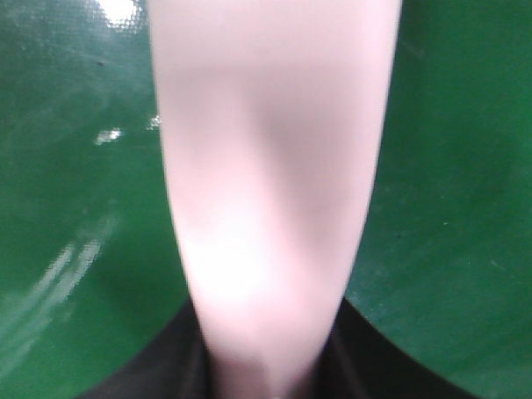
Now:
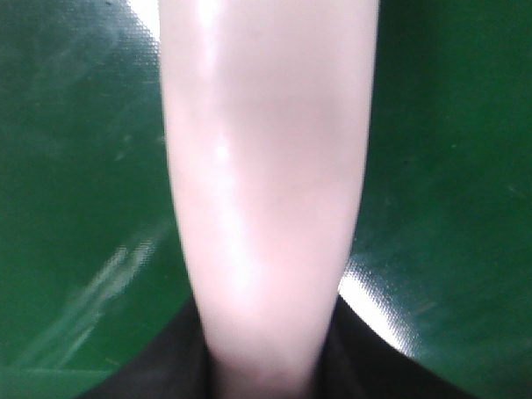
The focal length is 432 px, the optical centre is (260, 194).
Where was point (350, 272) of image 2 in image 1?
hidden
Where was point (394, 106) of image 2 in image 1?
[392, 184]
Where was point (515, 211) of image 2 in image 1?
[495, 282]
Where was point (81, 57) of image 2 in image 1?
[64, 117]
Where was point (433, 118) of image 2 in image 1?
[428, 197]
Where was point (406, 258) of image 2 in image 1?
[391, 323]
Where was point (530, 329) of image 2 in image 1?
[497, 383]
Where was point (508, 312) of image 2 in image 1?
[479, 369]
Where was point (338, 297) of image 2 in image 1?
on the gripper
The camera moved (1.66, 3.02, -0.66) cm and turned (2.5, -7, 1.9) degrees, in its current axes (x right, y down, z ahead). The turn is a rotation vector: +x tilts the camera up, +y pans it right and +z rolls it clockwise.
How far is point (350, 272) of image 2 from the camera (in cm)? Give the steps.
In image 1: hidden, so can't triangulate
Depth by eye ≈ 16.7 cm
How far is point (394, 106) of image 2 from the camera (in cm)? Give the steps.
In image 1: (392, 184)
Lens distortion: small
Corrected for the turn = (392, 184) rotated by (-2.5, 7, -1.9) degrees = (452, 197)
Parallax in y = 197 − 106 = 91 px
Pixels from centre = 197 − 194 = 3 px
Depth = (focal length × move down − pixels from centre × move ahead) ÷ parallax = (432 × 3.02 − 3 × (-0.66)) ÷ 91 = (1304.64 − (-1.98)) ÷ 91 = 1306.62 ÷ 91 = 14.4 cm
